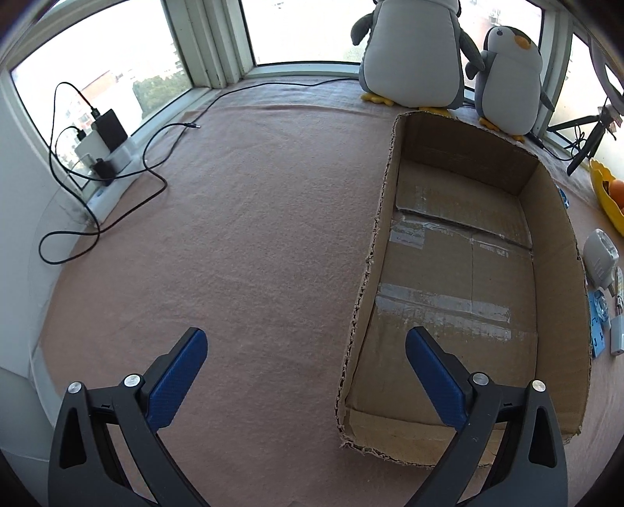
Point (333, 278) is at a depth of 17.6 centimetres.
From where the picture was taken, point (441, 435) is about 10.3 centimetres away.
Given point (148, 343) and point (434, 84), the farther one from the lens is point (434, 84).
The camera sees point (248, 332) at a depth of 16.3 centimetres.
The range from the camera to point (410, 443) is 10.2 centimetres.
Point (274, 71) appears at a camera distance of 41.8 centimetres.
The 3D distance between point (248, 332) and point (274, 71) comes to 54.1 centimetres.
